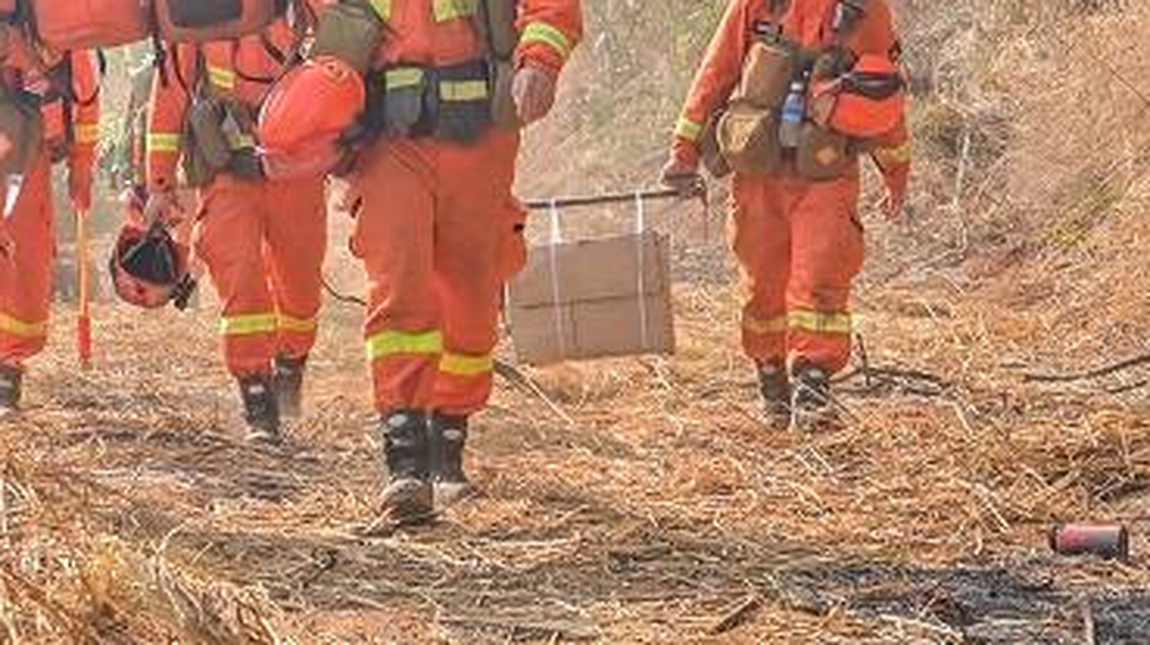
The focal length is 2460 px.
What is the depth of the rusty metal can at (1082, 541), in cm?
604.3
